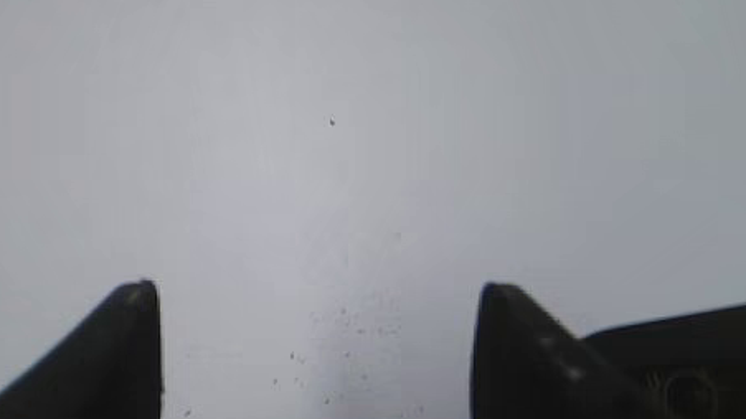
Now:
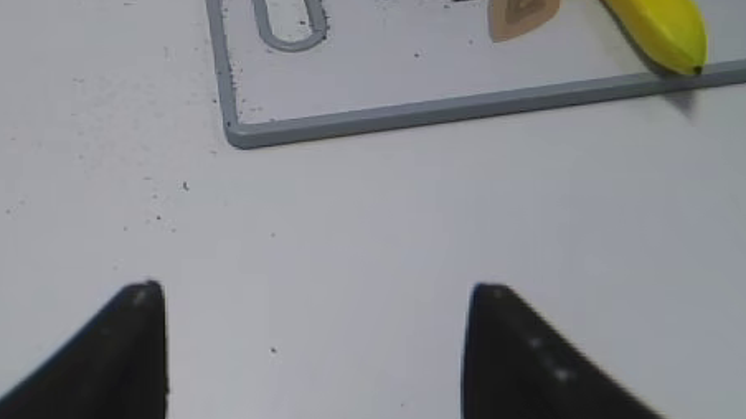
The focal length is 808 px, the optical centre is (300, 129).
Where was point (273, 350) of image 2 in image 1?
[331, 124]
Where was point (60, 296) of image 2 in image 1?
[102, 79]
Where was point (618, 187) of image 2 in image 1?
out of view
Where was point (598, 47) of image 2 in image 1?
out of view
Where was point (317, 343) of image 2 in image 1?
[378, 114]
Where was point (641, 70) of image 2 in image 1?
out of view
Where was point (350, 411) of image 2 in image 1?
[416, 183]
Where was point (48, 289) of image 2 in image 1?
[89, 73]
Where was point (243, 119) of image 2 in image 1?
out of view
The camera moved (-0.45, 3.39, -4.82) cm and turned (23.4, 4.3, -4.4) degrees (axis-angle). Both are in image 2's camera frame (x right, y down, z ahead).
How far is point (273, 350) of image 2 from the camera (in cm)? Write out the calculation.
In image 1: (331, 124)
Lens distortion: small
Without the rotation = (331, 124) rotated by (-23.4, -4.3, 4.4) degrees = (256, 473)
Disparity in y = 473 - 350 = 123 px
Pixels from centre = 473 - 129 = 344 px
Depth = (focal length · move down - pixels from centre · move ahead) / disparity = (808 · 3.39 - 344 · (-4.82)) / 123 = (2739.12 - (-1658.08)) / 123 = 4397.2 / 123 = 35.7 cm
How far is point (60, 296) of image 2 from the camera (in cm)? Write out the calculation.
In image 1: (102, 79)
Lens distortion: small
Without the rotation = (102, 79) rotated by (-23.4, -4.3, 4.4) degrees = (13, 404)
Disparity in y = 404 - 296 = 108 px
Pixels from centre = 404 - 129 = 275 px
Depth = (focal length · move down - pixels from centre · move ahead) / disparity = (808 · 3.39 - 275 · (-4.82)) / 108 = (2739.12 - (-1325.5)) / 108 = 4064.62 / 108 = 37.6 cm
